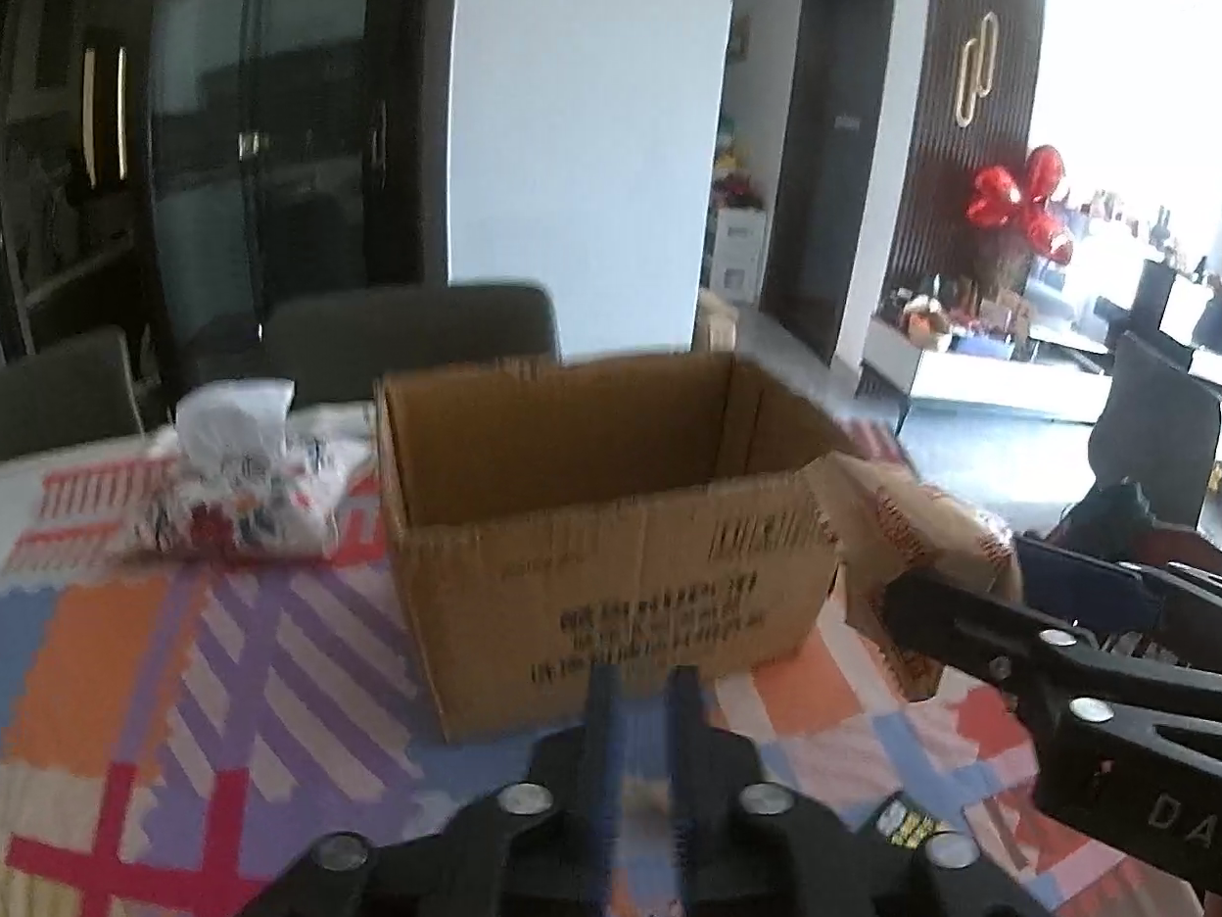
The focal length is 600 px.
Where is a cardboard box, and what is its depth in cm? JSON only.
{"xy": [627, 512], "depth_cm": 24.0}
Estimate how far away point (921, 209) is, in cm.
206.6
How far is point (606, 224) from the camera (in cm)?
124.5
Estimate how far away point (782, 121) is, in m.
2.811
